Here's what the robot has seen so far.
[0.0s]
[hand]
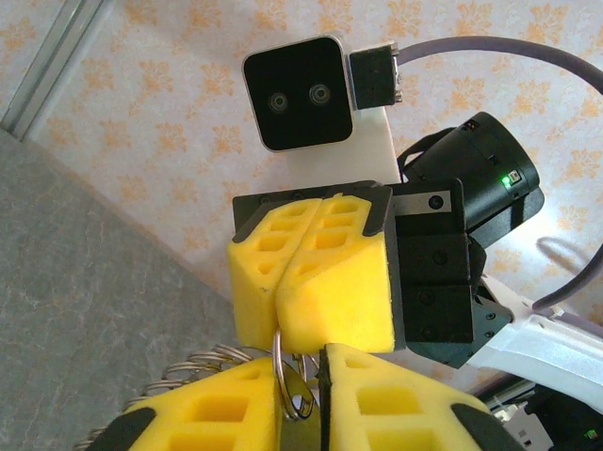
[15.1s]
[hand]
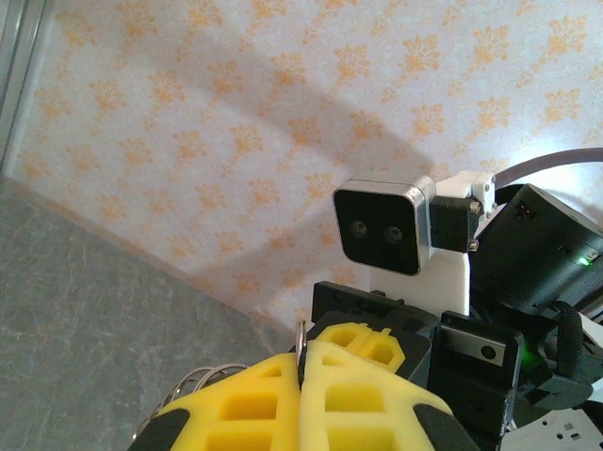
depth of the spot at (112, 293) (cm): 57.1
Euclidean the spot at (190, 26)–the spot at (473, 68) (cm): 40.3
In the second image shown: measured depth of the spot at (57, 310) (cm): 50.0
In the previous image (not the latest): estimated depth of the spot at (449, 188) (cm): 15.4
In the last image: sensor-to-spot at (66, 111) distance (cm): 58.7
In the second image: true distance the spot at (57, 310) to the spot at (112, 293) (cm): 8.3
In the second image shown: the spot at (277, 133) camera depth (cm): 58.3
